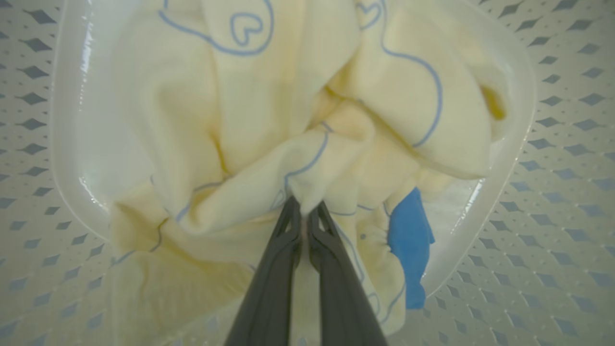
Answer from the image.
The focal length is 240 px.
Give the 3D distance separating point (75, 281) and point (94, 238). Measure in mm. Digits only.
27

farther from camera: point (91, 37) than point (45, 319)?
yes

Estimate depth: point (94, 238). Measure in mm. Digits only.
127

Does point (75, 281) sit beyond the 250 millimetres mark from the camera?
no

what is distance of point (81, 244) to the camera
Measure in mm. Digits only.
120

